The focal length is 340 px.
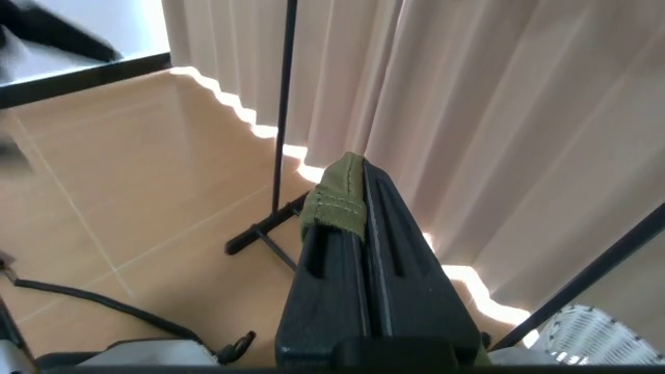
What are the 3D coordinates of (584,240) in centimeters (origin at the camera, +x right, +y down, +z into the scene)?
(61.1, 12.7, 79.7)

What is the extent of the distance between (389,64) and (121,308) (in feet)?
3.129

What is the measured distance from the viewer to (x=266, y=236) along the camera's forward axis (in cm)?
106.9

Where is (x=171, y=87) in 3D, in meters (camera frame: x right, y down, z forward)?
(-0.756, -0.476, 1.586)

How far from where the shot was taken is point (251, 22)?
1.095 metres

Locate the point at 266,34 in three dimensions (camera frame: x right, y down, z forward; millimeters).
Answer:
(-209, -499, 1088)

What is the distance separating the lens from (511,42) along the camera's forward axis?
66.9cm

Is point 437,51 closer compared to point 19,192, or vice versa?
point 437,51

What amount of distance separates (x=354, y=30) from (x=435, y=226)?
646 millimetres

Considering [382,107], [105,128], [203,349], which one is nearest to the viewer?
[203,349]

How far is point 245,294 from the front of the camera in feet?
3.124

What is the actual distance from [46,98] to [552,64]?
192.2cm

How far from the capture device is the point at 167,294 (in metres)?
0.937

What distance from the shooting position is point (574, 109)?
659 millimetres

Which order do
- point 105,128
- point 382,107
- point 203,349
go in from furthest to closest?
point 105,128, point 382,107, point 203,349

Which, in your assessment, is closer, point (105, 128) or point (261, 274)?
point (261, 274)

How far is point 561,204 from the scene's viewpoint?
78.0 centimetres

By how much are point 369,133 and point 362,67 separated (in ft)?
0.674

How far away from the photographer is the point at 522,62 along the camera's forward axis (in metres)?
0.680

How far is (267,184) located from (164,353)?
0.665 m

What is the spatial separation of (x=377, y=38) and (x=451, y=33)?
0.202 m

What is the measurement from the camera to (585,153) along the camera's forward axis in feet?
2.271
